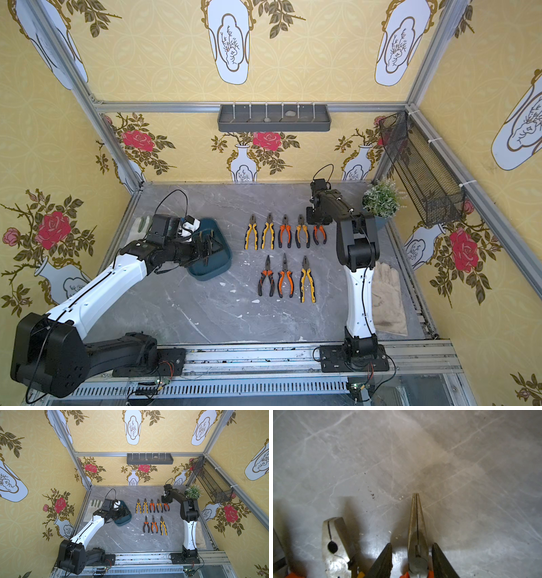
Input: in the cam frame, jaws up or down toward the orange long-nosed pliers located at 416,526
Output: up
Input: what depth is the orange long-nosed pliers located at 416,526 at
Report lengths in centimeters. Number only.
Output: 8
